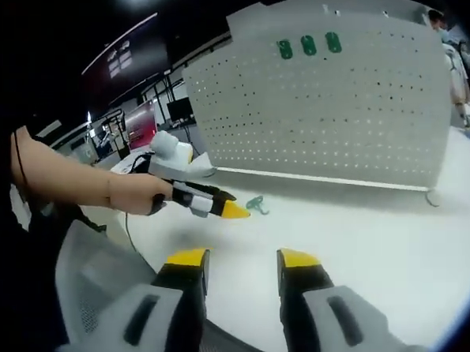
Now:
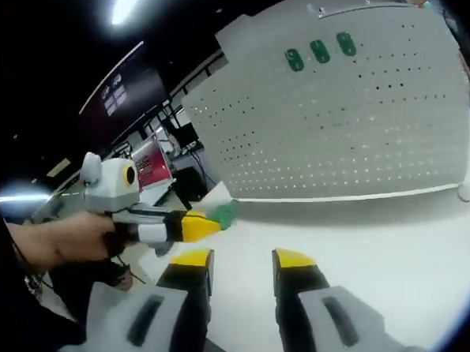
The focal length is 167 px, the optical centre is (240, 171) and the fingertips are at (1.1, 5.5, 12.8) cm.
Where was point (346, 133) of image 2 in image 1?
[331, 121]
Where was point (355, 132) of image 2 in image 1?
[339, 121]
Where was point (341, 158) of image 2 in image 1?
[323, 141]
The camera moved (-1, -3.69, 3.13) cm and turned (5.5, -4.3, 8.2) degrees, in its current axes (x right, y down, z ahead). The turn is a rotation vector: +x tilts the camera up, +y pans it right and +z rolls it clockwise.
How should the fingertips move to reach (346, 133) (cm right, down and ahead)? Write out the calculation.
In image 1: (331, 121)
Lens distortion: too large to triangulate
Estimated depth ~ 25.8 cm
Right of the camera ~ 19.4 cm
Down from the camera ~ -7.0 cm
From the fingertips = (right, down, depth) - fingertips = (19.4, -7.0, 25.8) - (1.1, 5.5, 12.8) = (18.3, -12.5, 13.0) cm
Between the fingers? no
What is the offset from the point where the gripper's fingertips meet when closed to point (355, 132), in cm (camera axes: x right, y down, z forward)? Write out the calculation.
In image 1: (339, 121)
Lens distortion: too large to triangulate
Estimated depth ~ 24.7 cm
Right of the camera ~ 20.8 cm
Down from the camera ~ -7.0 cm
From the fingertips = (right, down, depth) - fingertips = (20.8, -7.0, 24.7) - (1.1, 5.5, 12.8) = (19.7, -12.5, 11.9) cm
Between the fingers? no
